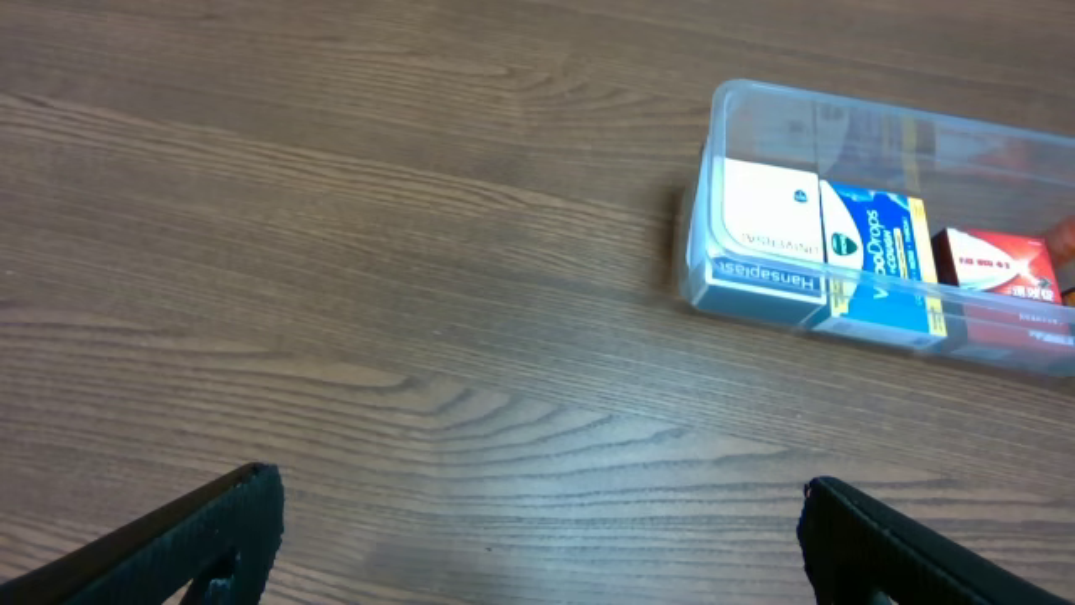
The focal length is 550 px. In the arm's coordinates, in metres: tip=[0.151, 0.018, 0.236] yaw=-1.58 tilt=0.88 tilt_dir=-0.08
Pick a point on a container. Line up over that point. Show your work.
Container: at (800, 143)
Going straight down, the gripper lands at: (498, 534)
Gap right in the picture: about 0.201 m
Gap up in the picture: about 0.255 m
Picture right, in the arm's axes = (cos(yaw), sin(yaw)) = (cos(-1.58), sin(-1.58)) = (-0.009, -1.000)
Picture up, in the arm's axes = (-sin(yaw), cos(yaw)) = (1.000, -0.009)
Move = gap right * picture right + gap up * picture up = 0.201 * (-0.009, -1.000) + 0.255 * (1.000, -0.009) = (0.253, -0.203) m
Goal = tip + move = (0.151, 0.018) + (0.253, -0.203) = (0.404, -0.185) m
Distance to move = sqrt(0.253^2 + (-0.203)^2) = 0.324 m
Already lined up (within 0.02 m)? 0.324 >= 0.02, so no
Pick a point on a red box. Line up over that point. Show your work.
Red box: at (991, 261)
Going straight down, the gripper lands at: (498, 534)
Gap right in the picture: about 0.343 m
Gap up in the picture: about 0.182 m
Picture right, in the arm's axes = (cos(yaw), sin(yaw)) = (cos(-1.58), sin(-1.58)) = (-0.009, -1.000)
Picture up, in the arm's axes = (-sin(yaw), cos(yaw)) = (1.000, -0.009)
Move = gap right * picture right + gap up * picture up = 0.343 * (-0.009, -1.000) + 0.182 * (1.000, -0.009) = (0.179, -0.345) m
Goal = tip + move = (0.151, 0.018) + (0.179, -0.345) = (0.330, -0.327) m
Distance to move = sqrt(0.179^2 + (-0.345)^2) = 0.389 m
Already lined up (within 0.02 m)? 0.389 >= 0.02, so no
